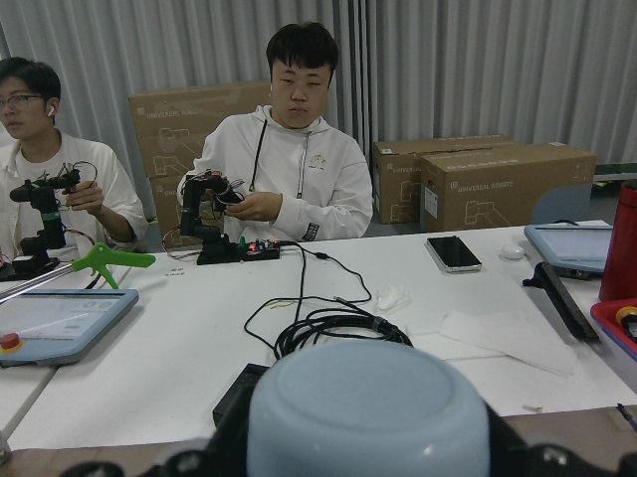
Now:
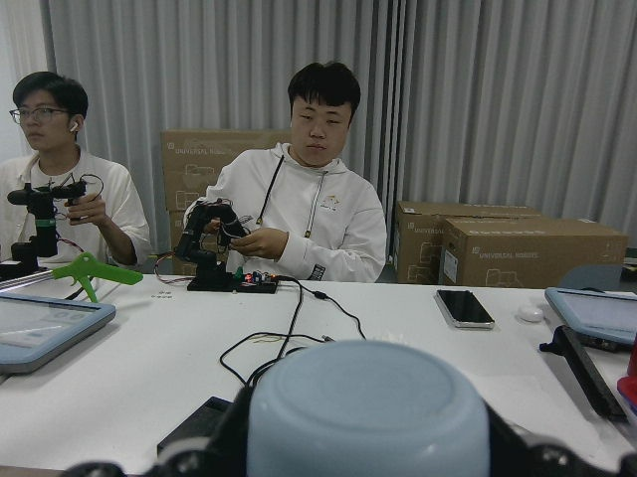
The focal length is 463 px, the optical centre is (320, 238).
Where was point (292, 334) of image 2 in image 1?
[303, 297]
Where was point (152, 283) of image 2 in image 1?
[164, 262]
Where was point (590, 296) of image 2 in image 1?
[564, 230]
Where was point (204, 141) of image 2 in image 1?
[175, 103]
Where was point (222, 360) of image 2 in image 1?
[246, 328]
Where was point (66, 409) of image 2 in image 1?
[120, 390]
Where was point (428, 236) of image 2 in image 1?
[407, 174]
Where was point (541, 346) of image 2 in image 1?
[524, 282]
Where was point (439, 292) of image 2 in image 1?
[429, 240]
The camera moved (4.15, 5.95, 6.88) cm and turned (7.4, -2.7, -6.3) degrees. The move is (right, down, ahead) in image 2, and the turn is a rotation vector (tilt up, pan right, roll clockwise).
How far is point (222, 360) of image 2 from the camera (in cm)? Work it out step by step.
In image 1: (246, 328)
Lens distortion: small
Corrected for the turn = (246, 328) rotated by (-7.4, 2.7, 6.3) degrees = (253, 383)
Disparity in x = 253 - 222 = 31 px
Pixels from centre = 253 - 320 = -67 px
Depth = (focal length · move right - pixels from centre · move ahead) / disparity = (463 · 4.15 - (-67) · 6.88) / 31 = (1921.45 - (-460.96)) / 31 = 2382.41 / 31 = 76.9 cm
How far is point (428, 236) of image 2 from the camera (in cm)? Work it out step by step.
In image 1: (407, 174)
Lens distortion: small
Corrected for the turn = (407, 174) rotated by (-7.4, 2.7, 6.3) degrees = (432, 245)
Disparity in y = 245 - 236 = 9 px, too small to triangulate
Estimated depth ≈ 296.6 cm
